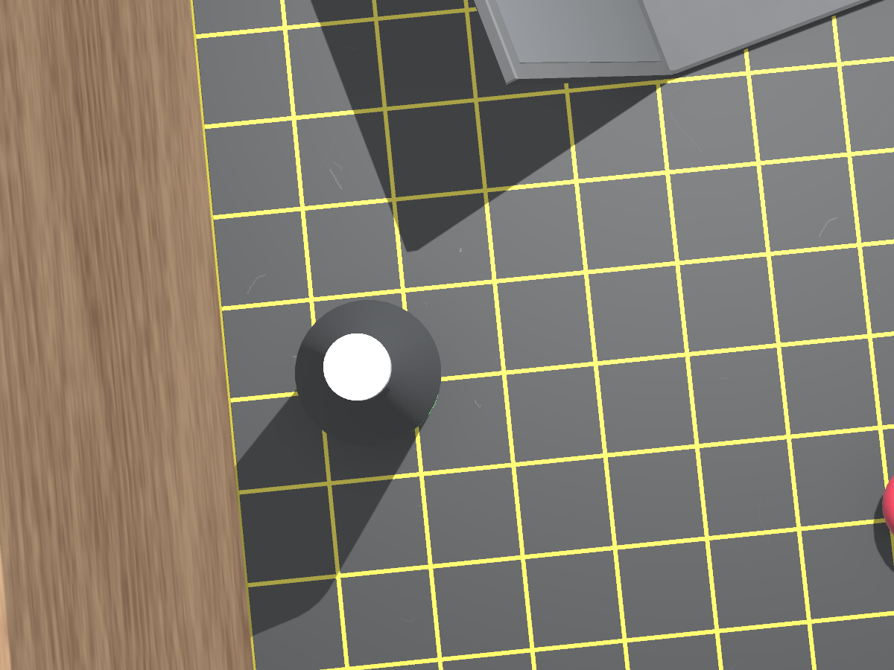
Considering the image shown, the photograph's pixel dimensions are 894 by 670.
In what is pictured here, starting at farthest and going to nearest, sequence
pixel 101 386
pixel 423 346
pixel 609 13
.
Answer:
pixel 101 386 → pixel 609 13 → pixel 423 346

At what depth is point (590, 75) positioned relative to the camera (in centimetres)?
90.4

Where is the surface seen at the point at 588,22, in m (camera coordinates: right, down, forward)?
(0.083, -0.182, 0.926)

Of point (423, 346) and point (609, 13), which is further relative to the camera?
point (609, 13)

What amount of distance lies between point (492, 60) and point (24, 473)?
1032 mm

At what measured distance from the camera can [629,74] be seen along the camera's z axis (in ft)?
3.12

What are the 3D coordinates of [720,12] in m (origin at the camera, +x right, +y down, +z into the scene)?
(0.174, -0.205, 1.011)

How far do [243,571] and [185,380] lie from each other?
9.13 inches

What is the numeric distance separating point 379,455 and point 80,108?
3.289 feet

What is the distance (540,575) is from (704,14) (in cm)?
37.1

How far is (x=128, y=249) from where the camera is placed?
186.0cm

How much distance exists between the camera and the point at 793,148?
101.9 cm

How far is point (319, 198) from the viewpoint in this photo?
1016 millimetres

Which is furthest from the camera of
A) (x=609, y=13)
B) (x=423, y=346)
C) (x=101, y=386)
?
(x=101, y=386)

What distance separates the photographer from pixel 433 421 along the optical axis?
3.313 ft

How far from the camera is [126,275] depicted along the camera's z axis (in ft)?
6.10

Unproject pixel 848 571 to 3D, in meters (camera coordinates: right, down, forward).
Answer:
(0.254, 0.150, 1.007)

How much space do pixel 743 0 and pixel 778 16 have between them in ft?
0.08

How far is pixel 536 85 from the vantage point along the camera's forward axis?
1020 mm

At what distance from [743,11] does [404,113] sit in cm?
22.4

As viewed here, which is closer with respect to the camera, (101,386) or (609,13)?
(609,13)

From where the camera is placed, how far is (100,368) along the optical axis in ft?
6.08

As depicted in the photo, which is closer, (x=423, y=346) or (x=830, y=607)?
(x=423, y=346)
